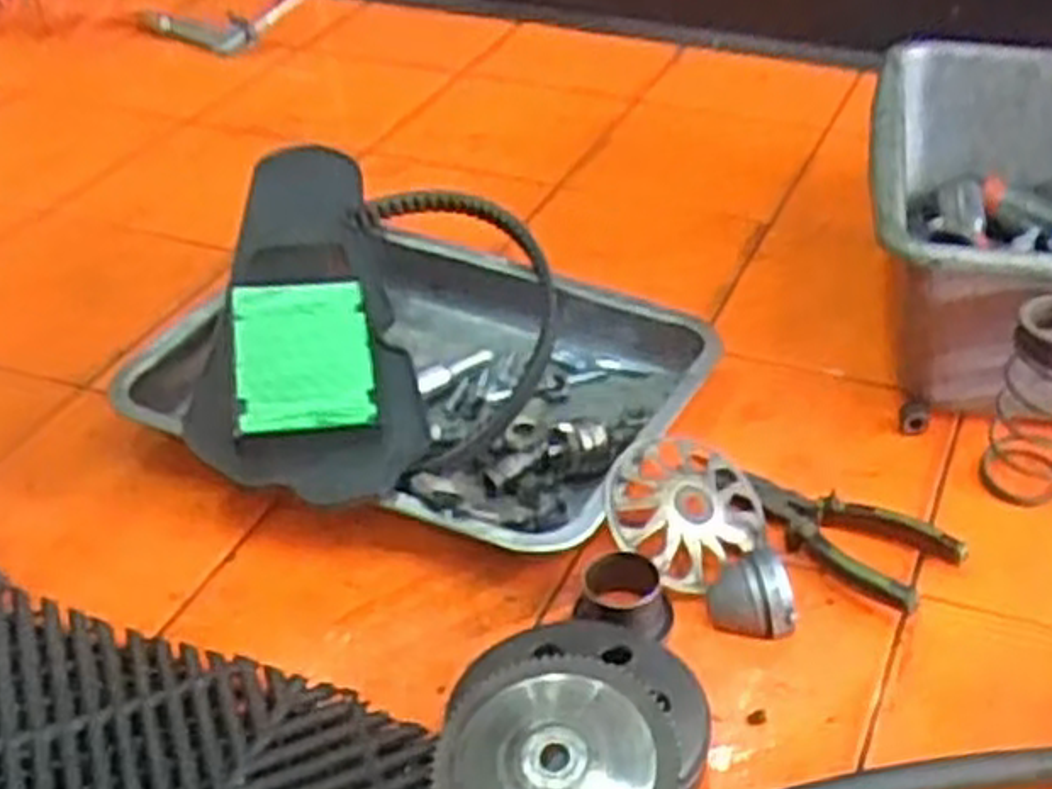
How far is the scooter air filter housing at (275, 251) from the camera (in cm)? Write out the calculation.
Edges: (304, 144), (307, 503)
Actual size ~ 24.4 cm
Size in the image = sqrt((307 - 304)**2 + (503 - 144)**2) = 359 px
Focal length ~ 1200 px
Depth = focal length * actual size / size in the image = 1200 * 24.4 / 359 = 81.6 cm
